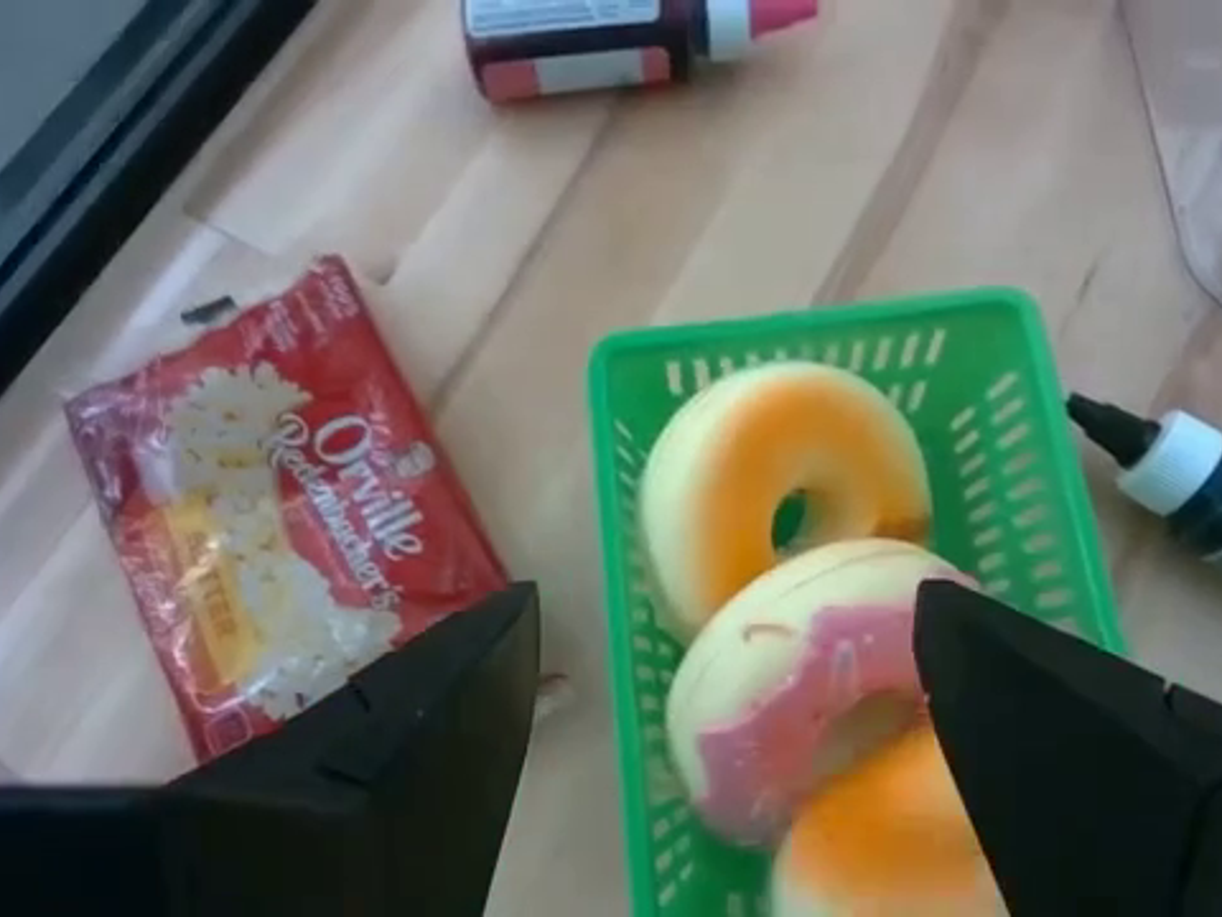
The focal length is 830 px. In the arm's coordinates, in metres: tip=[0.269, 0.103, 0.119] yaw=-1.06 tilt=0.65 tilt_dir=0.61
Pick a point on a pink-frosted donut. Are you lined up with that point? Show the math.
Pink-frosted donut: pixel (815, 701)
Spot straight below the gripper: (730, 648)
Gap right in the image ~ 0.017 m
Gap up in the image ~ -0.011 m
Image right, in the arm's axes = (cos(yaw), sin(yaw)) = (cos(-1.06), sin(-1.06)) = (0.489, -0.872)
Image up, in the arm's axes = (-sin(yaw), cos(yaw)) = (0.872, 0.489)
Move = gap right * image right + gap up * image up = 0.017 * (0.489, -0.872) + (-0.011) * (0.872, 0.489) = (-0.001, -0.020) m
Target = tip + move = (0.269, 0.103) + (-0.001, -0.020) = (0.268, 0.083) m
Distance to move = sqrt((-0.001)**2 + (-0.020)**2) = 0.02002 m
Lined up (within 0.02 m)? 0.02002 >= 0.02, so no
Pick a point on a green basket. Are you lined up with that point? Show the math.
Green basket: pixel (645, 383)
Spot straight below the gripper: (730, 648)
Gap right in the image ~ -0.019 m
Gap up in the image ~ 0.066 m
Image right, in the arm's axes = (cos(yaw), sin(yaw)) = (cos(-1.06), sin(-1.06)) = (0.489, -0.872)
Image up, in the arm's axes = (-sin(yaw), cos(yaw)) = (0.872, 0.489)
Move = gap right * image right + gap up * image up = -0.019 * (0.489, -0.872) + 0.066 * (0.872, 0.489) = (0.048, 0.049) m
Target = tip + move = (0.269, 0.103) + (0.048, 0.049) = (0.317, 0.152) m
Distance to move = sqrt(0.048**2 + 0.049**2) = 0.069 m
Lined up (within 0.02 m)? 0.069 >= 0.02, so no
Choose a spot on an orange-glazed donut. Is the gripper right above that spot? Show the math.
Orange-glazed donut: pixel (782, 497)
Spot straight below the gripper: (730, 648)
Gap right in the image ~ 0.013 m
Gap up in the image ~ 0.036 m
Image right, in the arm's axes = (cos(yaw), sin(yaw)) = (cos(-1.06), sin(-1.06)) = (0.489, -0.872)
Image up, in the arm's axes = (-sin(yaw), cos(yaw)) = (0.872, 0.489)
Move = gap right * image right + gap up * image up = 0.013 * (0.489, -0.872) + 0.036 * (0.872, 0.489) = (0.038, 0.006) m
Target = tip + move = (0.269, 0.103) + (0.038, 0.006) = (0.307, 0.109) m
Distance to move = sqrt(0.038**2 + 0.006**2) = 0.038 m
Lined up (within 0.02 m)? 0.038 >= 0.02, so no
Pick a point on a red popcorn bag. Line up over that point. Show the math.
Red popcorn bag: pixel (255, 546)
Spot straight below the gripper: (730, 648)
Gap right in the image ~ -0.134 m
Gap up in the image ~ 0.034 m
Image right, in the arm's axes = (cos(yaw), sin(yaw)) = (cos(-1.06), sin(-1.06)) = (0.489, -0.872)
Image up, in the arm's axes = (-sin(yaw), cos(yaw)) = (0.872, 0.489)
Move = gap right * image right + gap up * image up = -0.134 * (0.489, -0.872) + 0.034 * (0.872, 0.489) = (-0.036, 0.133) m
Target = tip + move = (0.269, 0.103) + (-0.036, 0.133) = (0.233, 0.236) m
Distance to move = sqrt((-0.036)**2 + 0.133**2) = 0.138 m
Lined up already (within 0.02 m)? 0.138 >= 0.02, so no
